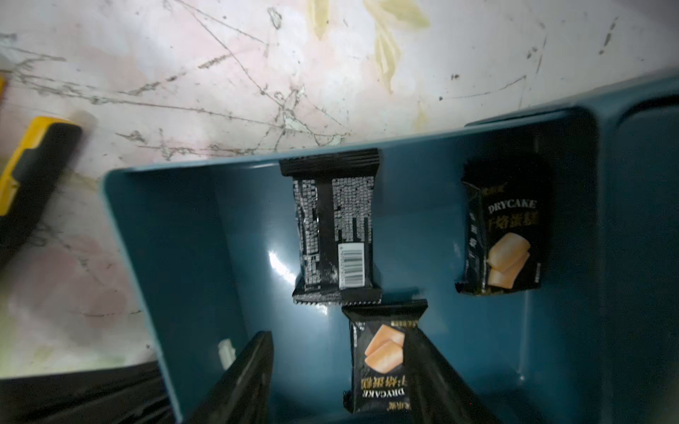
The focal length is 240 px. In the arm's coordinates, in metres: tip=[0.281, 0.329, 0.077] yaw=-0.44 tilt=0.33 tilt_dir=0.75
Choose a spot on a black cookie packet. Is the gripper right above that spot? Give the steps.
Black cookie packet: pixel (508, 184)
Going straight down, the gripper lands at: (327, 287)
Gap right in the image ≈ 0.100 m
Gap up in the image ≈ 0.057 m
Image right, in the arm's axes = (cos(yaw), sin(yaw)) = (cos(-0.44), sin(-0.44)) = (0.905, -0.426)
Image up, in the arm's axes = (-sin(yaw), cos(yaw)) = (0.426, 0.905)
Move = gap right × image right + gap up × image up = 0.100 × (0.905, -0.426) + 0.057 × (0.426, 0.905) = (0.115, 0.009) m
New position = tip + move = (0.281, 0.329) + (0.115, 0.009) = (0.396, 0.338) m
Distance to move = √(0.115² + 0.009²) = 0.115 m
Lined up (within 0.02 m)? 0.115 ≥ 0.02, so no
